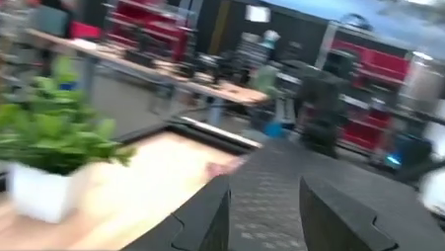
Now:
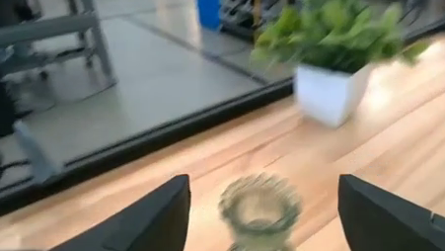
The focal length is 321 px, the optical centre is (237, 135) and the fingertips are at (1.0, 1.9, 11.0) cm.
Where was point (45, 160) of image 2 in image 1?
out of view
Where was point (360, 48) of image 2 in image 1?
[76, 152]
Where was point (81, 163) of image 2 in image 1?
out of view
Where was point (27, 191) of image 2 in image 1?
out of view
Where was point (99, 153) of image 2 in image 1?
out of view
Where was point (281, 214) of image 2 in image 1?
out of view
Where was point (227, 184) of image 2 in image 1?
out of view
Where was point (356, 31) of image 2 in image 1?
[70, 138]
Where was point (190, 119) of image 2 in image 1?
out of view
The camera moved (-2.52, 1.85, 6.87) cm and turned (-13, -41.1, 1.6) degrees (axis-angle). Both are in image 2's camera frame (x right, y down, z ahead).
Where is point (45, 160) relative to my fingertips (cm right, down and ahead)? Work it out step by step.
Match in image 1: out of view, so can't triangulate
Estimated depth: about 29.9 cm
Right of the camera: about -18.1 cm
Down from the camera: about 2.4 cm
From the fingertips = (right, down, depth) - fingertips = (-18.1, 2.4, 29.9) - (1.0, 1.9, 11.0) = (-19.1, 0.5, 18.9) cm
Is that point where the fingertips would close? no
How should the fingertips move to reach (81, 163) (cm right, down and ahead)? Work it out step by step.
Match in image 1: out of view, so can't triangulate
Estimated depth: about 31.4 cm
Right of the camera: about -15.4 cm
Down from the camera: about 2.8 cm
From the fingertips = (right, down, depth) - fingertips = (-15.4, 2.8, 31.4) - (1.0, 1.9, 11.0) = (-16.4, 0.9, 20.4) cm
Is that point where the fingertips would close? no
